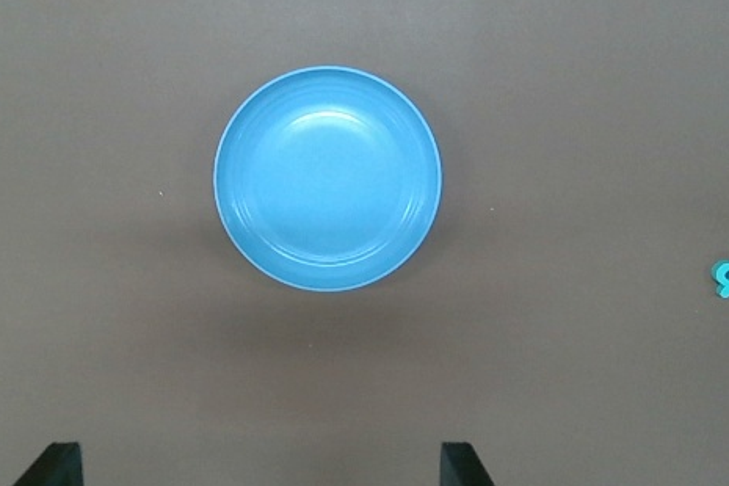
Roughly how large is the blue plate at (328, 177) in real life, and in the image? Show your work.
True size ≈ 19.8 cm
Opposite edges: (213, 178), (442, 178)
Size in pixels = 442 − 213 = 229 px
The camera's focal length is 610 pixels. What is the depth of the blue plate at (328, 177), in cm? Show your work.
Distance = focal length × true size ÷ size in pixels = 610 × 19.8 ÷ 229 = 52.7 cm
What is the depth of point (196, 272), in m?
0.574
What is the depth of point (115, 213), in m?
0.564
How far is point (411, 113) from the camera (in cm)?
51.7
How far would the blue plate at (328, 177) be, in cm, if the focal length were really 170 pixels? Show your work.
Distance = focal length × true size ÷ size in pixels = 170 × 19.8 ÷ 229 = 14.7 cm
